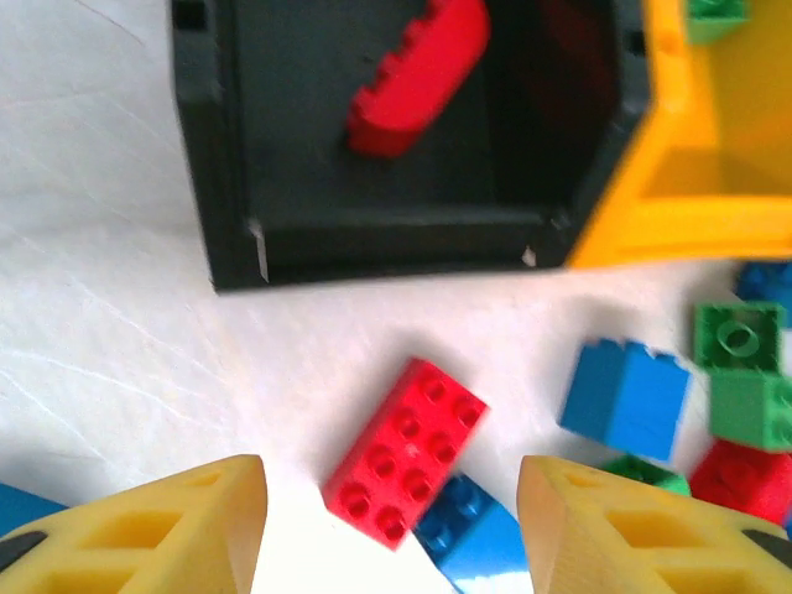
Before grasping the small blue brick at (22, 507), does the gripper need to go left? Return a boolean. True
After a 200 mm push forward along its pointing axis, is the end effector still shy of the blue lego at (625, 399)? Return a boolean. False
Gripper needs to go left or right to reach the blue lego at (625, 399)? right
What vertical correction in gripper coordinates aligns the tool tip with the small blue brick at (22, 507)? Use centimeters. down 5.8
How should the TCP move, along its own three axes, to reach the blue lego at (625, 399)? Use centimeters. right 9.1, down 4.4 and forward 8.2
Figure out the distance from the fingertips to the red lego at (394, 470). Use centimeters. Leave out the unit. 8.3
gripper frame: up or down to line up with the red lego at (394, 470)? down
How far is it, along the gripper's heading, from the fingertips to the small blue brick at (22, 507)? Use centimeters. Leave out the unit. 4.4
